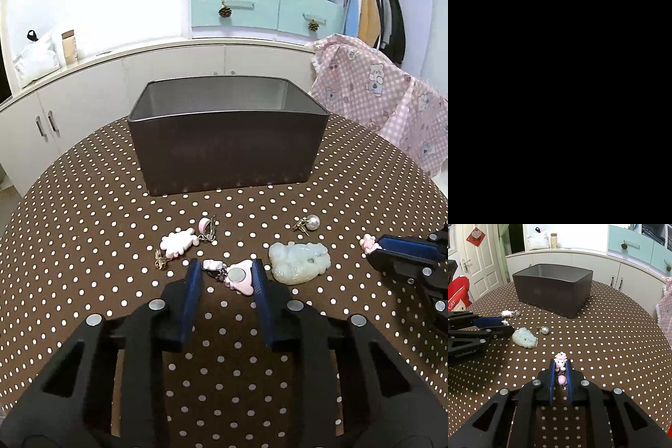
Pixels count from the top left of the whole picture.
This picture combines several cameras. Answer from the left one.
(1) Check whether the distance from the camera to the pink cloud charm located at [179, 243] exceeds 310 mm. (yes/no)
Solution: No
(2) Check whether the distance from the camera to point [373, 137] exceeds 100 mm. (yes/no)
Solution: Yes
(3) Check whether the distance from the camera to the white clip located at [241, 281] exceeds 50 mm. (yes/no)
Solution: Yes
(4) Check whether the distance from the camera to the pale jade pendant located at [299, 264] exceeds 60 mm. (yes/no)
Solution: Yes
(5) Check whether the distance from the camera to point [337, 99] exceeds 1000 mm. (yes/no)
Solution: No
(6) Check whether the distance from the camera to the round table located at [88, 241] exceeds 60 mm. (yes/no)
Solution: Yes
